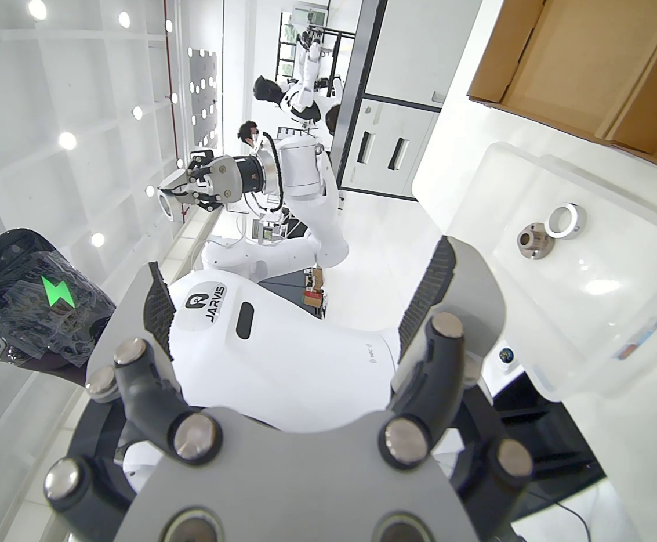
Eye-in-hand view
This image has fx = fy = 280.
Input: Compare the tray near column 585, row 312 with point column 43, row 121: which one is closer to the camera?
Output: The tray near column 585, row 312.
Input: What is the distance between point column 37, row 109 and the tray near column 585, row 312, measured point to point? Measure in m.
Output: 4.73 m.
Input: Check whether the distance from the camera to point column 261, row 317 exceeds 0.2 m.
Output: Yep.
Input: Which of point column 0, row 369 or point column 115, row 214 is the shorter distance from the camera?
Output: Point column 0, row 369.
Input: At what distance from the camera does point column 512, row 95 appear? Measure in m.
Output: 0.50 m.
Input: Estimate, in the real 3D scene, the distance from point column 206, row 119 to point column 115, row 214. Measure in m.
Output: 2.98 m.
